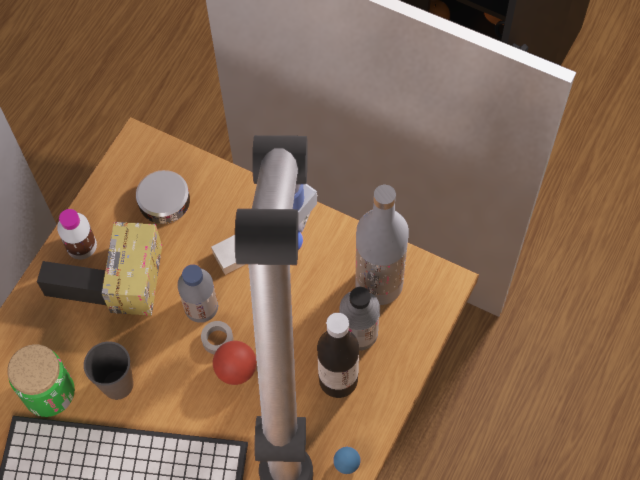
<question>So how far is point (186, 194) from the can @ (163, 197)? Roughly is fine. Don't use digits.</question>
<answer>Four centimetres</answer>
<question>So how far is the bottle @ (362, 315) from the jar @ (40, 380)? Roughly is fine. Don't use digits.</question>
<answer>Forty-seven centimetres</answer>
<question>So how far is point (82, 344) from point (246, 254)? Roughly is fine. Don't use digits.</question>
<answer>Sixty-eight centimetres</answer>
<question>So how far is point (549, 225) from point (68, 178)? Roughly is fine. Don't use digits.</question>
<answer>One hundred fourteen centimetres</answer>
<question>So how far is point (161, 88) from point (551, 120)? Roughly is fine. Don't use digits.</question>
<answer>One hundred thirty centimetres</answer>
